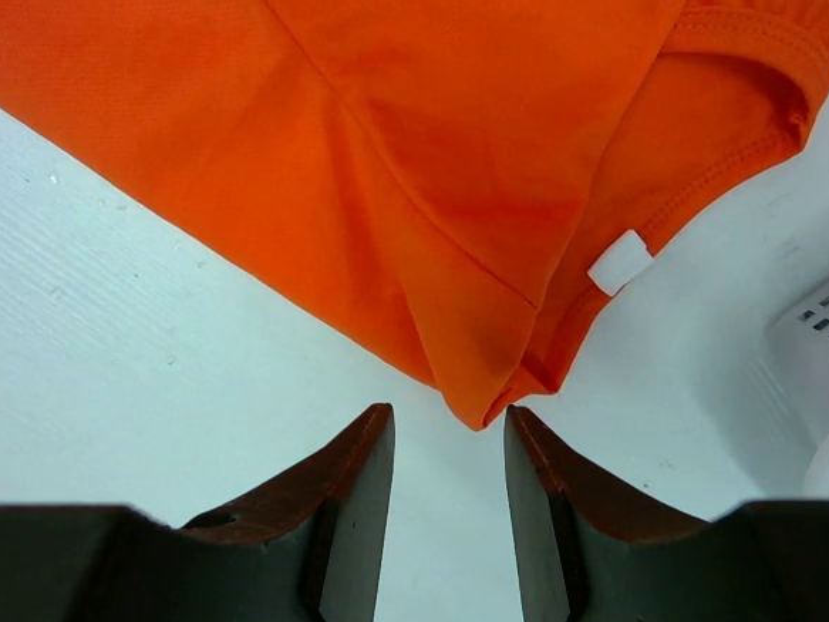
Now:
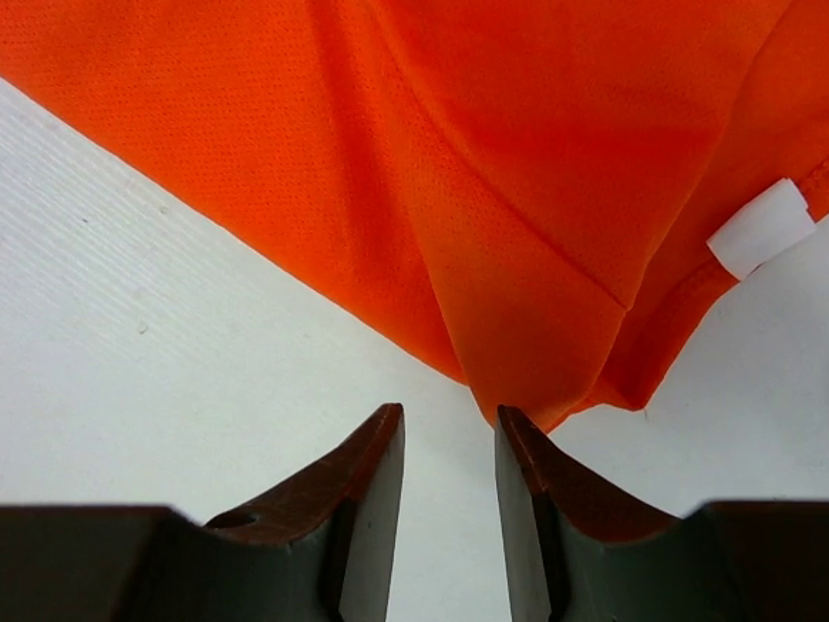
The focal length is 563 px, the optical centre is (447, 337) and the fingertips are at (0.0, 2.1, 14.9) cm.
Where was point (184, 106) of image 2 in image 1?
[232, 192]
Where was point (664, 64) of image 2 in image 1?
[548, 163]
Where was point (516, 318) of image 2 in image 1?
[468, 326]
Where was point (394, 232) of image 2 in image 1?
[379, 274]
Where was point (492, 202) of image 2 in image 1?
[449, 247]
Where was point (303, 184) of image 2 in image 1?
[315, 243]
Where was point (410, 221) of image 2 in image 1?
[391, 265]
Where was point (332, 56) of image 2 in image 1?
[339, 161]
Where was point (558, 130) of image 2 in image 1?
[486, 203]
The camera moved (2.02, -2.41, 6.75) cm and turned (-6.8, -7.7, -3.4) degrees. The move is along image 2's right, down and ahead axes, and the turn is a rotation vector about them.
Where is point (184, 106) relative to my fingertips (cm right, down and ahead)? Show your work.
Same point in image 1: (232, 192)
Lens distortion: small
Corrected for the turn = (232, 192) rotated by (6.8, 7.7, 3.4) degrees = (319, 115)
Parallax in x = 319 - 184 = 135 px
Pixels from centre = 319 - 447 = -128 px
Depth = (focal length * move right - pixels from centre * move ahead) / parallax = (563 * 2.02 - (-128) * 6.75) / 135 = (1137.26 - (-864)) / 135 = 2001.26 / 135 = 14.8 cm
Right of the camera ≈ -7.0 cm
Down from the camera ≈ -6.2 cm
Offset = (right, down, depth) - fingertips = (-7.0, -6.2, 14.8) - (0.0, 2.1, 14.9) = (-7.0, -8.3, -0.1) cm
Would closing now pinch that exact spot? no
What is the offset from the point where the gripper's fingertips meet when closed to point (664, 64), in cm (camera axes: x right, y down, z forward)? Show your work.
Same point in image 1: (548, 163)
Lens distortion: small
Corrected for the turn = (548, 163) rotated by (6.8, 7.7, 3.4) degrees = (649, 88)
Parallax in y = 88 - 64 = 24 px
Pixels from centre = 88 - 337 = -249 px
Depth = (focal length * move down - pixels from centre * move ahead) / parallax = (563 * (-2.41) - (-249) * 6.75) / 24 = (-1356.83 - (-1680.75)) / 24 = 323.92 / 24 = 13.5 cm
Right of the camera = (x - centre x) * depth / focal length = (664 - 447) * 13.5 / 563 = 5.2 cm
Down from the camera = (y - centre y) * depth / focal length = (64 - 337) * 13.5 / 563 = -6.5 cm
Offset = (right, down, depth) - fingertips = (5.2, -6.5, 13.5) - (0.0, 2.1, 14.9) = (5.2, -8.6, -1.4) cm
Would closing now pinch that exact spot? no
